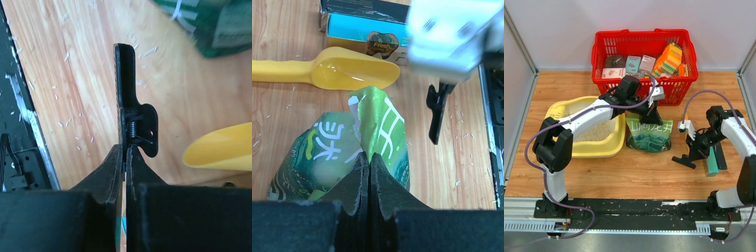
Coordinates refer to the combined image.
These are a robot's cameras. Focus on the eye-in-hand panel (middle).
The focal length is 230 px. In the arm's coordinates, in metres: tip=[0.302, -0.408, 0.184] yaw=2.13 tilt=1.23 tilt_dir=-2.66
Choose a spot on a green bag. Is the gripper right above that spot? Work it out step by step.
Green bag: at (322, 158)
Where the gripper would land: (369, 158)
Error right in the picture ≈ -0.029 m
Error up in the picture ≈ 0.004 m
Picture right, in the arm's axes = (cos(yaw), sin(yaw)) = (cos(2.13), sin(2.13)) = (-0.531, 0.848)
Picture up, in the arm's axes = (-sin(yaw), cos(yaw)) = (-0.848, -0.531)
Move = error right * picture right + error up * picture up = -0.029 * (-0.531, 0.848) + 0.004 * (-0.848, -0.531) = (0.012, -0.027) m
New position = tip + move = (0.302, -0.408) + (0.012, -0.027) = (0.314, -0.435) m
Length of the move = sqrt(0.012^2 + (-0.027)^2) = 0.030 m
Lined up (within 0.02 m)? 0.030 >= 0.02, so no
